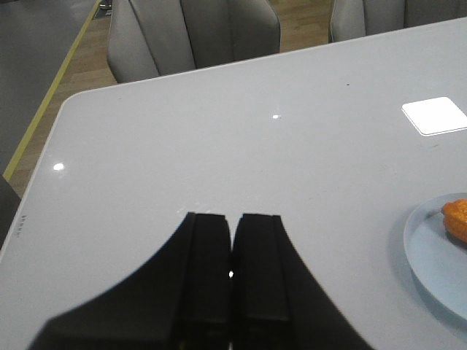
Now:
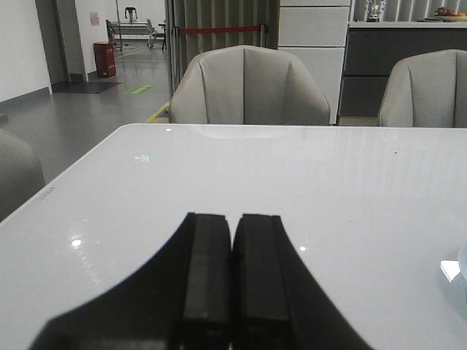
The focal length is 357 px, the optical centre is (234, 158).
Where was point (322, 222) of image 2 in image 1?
[286, 203]
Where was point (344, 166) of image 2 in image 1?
[300, 117]
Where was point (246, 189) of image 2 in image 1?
[211, 174]
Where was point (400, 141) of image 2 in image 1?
[351, 65]
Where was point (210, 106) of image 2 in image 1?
[151, 42]
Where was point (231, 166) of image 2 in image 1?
[191, 142]
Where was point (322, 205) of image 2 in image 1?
[284, 180]
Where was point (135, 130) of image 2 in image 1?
[81, 105]
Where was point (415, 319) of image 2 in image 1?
[369, 303]
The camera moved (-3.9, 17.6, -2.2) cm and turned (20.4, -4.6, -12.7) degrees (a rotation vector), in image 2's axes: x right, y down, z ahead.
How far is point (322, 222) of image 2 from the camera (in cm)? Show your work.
Same point in image 1: (286, 203)
Lens distortion: small
Without the rotation = (286, 203) rotated by (-20.4, 4.6, 12.7) degrees = (296, 361)
Shift in y = 361 − 222 = 139 px
Pixels from centre = 361 − 158 = 203 px
Depth = (focal length × move down − pixels from centre × move ahead) / shift = (357 × 17.6 − 203 × (-2.2)) / 139 = (6283.2 − (-446.6)) / 139 = 6729.8 / 139 = 48.4 cm
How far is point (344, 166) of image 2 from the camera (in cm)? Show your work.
Same point in image 1: (300, 117)
Lens distortion: small
Without the rotation = (300, 117) rotated by (-20.4, 4.6, 12.7) degrees = (326, 265)
Shift in y = 265 − 166 = 99 px
Pixels from centre = 265 − 158 = 107 px
Depth = (focal length × move down − pixels from centre × move ahead) / shift = (357 × 17.6 − 107 × (-2.2)) / 99 = (6283.2 − (-235.4)) / 99 = 6518.6 / 99 = 65.8 cm
